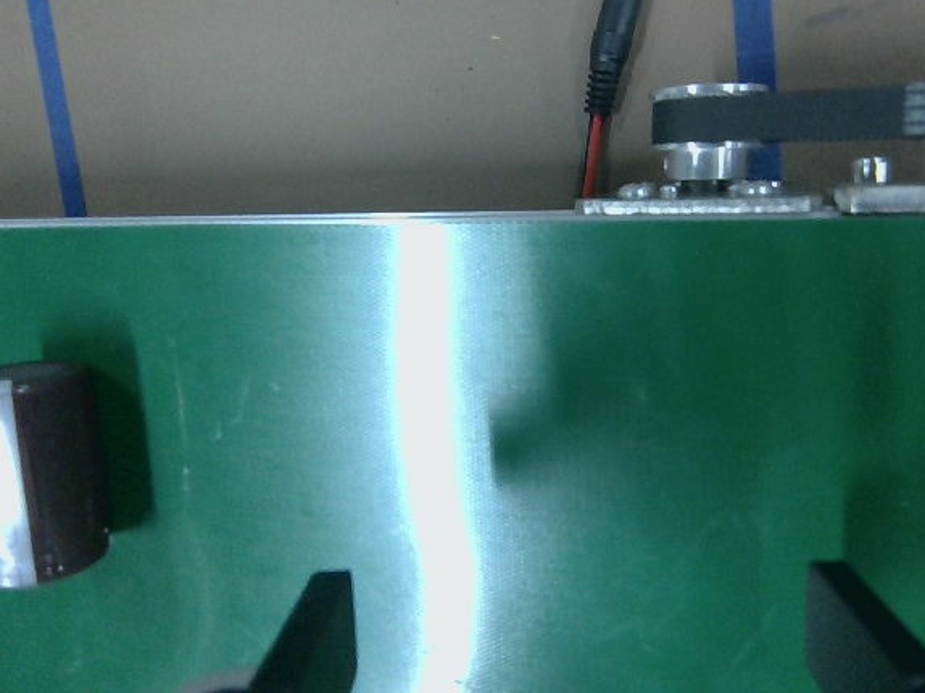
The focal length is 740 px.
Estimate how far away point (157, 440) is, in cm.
20.1
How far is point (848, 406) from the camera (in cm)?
14.9
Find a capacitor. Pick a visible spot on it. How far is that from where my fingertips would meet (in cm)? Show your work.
Where the fingertips would meet: at (575, 581), depth ≈ 16.0 cm
Capacitor: at (55, 506), depth ≈ 19.2 cm
Ahead = object depth - fingertip depth = 19.2 - 16.0 = 3.2 cm
Right of the fingertips ≈ -13.3 cm
Down from the fingertips ≈ -0.7 cm
Distance = √(ahead² + right² + down²) = √(3.2² + (-13.3)² + (-0.7)²) = 13.7 cm
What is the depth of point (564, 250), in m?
0.160
